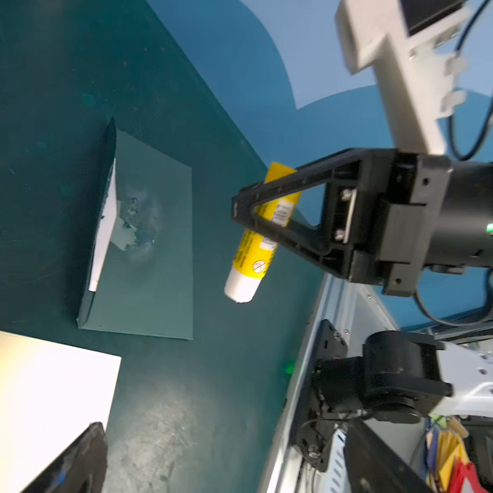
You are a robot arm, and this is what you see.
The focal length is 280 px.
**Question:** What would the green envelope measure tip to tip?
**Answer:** Approximately 20.4 centimetres.

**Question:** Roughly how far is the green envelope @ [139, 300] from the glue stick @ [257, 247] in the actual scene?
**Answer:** Approximately 13.6 centimetres.

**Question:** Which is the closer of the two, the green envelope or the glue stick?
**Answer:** The glue stick.

